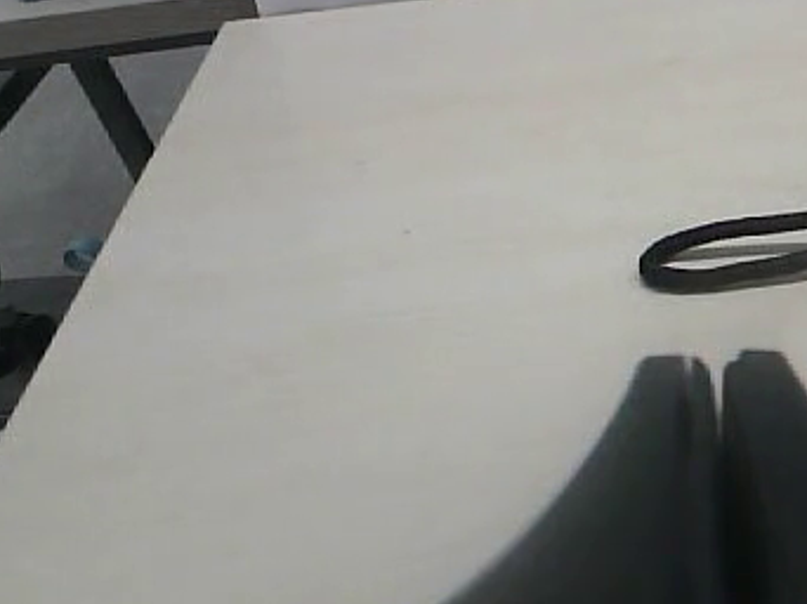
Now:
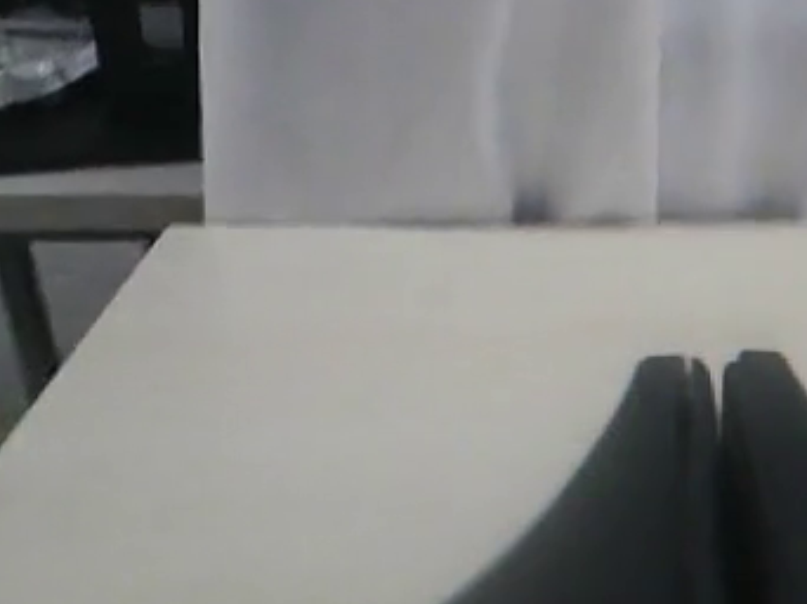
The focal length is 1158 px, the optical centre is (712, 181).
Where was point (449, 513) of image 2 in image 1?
[538, 256]
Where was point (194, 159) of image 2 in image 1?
out of view
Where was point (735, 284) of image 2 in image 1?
[796, 11]
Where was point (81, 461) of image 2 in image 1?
[181, 248]
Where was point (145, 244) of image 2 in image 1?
[206, 44]
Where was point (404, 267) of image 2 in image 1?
[461, 36]
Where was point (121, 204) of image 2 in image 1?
[176, 8]
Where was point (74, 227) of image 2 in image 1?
[136, 40]
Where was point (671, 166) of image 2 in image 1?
out of view
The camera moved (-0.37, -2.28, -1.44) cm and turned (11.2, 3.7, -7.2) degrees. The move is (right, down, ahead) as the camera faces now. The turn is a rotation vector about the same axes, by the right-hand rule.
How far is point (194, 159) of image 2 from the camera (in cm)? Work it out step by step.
Same point in image 1: out of view, so can't triangulate
Depth by eye ≈ 77.0 cm
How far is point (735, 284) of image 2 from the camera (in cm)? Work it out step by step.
Same point in image 1: (796, 11)
Lens distortion: small
With the camera's turn undone = (796, 11) rotated by (-11.2, -3.7, 7.2) degrees = (727, 245)
Parallax in y = 245 - 284 = -39 px
Pixels from centre = 245 - 181 = 64 px
Depth = (focal length * move down - pixels from centre * move ahead) / parallax = (1158 * (-2.28) - 64 * (-1.44)) / (-39) = (-2640.24 - (-92.16)) / (-39) = -2548.08 / (-39) = 65.3 cm
